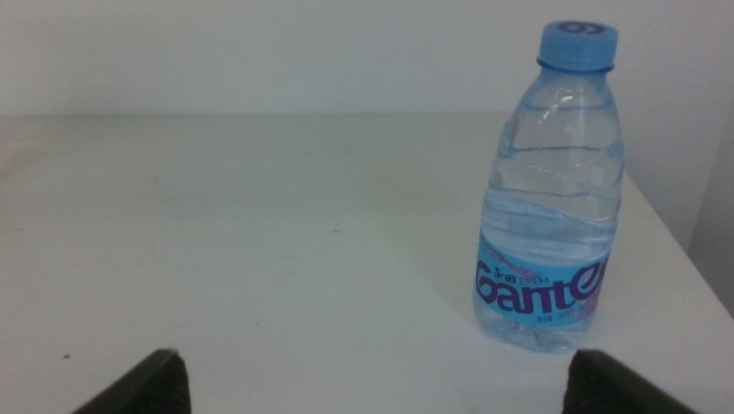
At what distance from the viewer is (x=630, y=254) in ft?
1.42

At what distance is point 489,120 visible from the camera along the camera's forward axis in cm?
63.4

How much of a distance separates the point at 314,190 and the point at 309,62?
0.17 m

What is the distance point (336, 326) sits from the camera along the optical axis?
14.14 inches

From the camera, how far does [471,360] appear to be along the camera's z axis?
33.9cm

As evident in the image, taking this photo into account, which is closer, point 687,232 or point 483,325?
point 483,325

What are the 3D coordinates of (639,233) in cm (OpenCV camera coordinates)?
(19.3, 1.9, 45.6)

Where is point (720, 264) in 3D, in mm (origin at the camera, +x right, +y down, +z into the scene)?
(361, 59, 660)

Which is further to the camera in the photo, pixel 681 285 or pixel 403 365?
pixel 681 285

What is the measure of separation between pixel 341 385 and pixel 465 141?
32.5cm

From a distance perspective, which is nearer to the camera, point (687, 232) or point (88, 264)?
point (88, 264)

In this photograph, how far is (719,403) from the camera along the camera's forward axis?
315mm

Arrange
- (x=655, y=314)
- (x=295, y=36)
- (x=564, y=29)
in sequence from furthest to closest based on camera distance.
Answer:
1. (x=295, y=36)
2. (x=655, y=314)
3. (x=564, y=29)

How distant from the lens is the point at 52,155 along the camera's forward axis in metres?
0.55

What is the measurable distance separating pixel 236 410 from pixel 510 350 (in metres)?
0.15

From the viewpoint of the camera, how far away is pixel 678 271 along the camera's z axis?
0.42 m

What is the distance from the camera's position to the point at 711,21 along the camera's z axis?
1.976 ft

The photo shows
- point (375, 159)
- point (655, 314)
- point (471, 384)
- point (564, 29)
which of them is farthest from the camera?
point (375, 159)

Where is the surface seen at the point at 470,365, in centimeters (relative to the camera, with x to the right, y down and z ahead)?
(5.5, 8.4, 33.6)

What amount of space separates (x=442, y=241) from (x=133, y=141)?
314 mm

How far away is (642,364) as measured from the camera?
13.34 inches

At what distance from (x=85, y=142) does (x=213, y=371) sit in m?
0.34

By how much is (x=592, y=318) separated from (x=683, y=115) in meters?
0.37
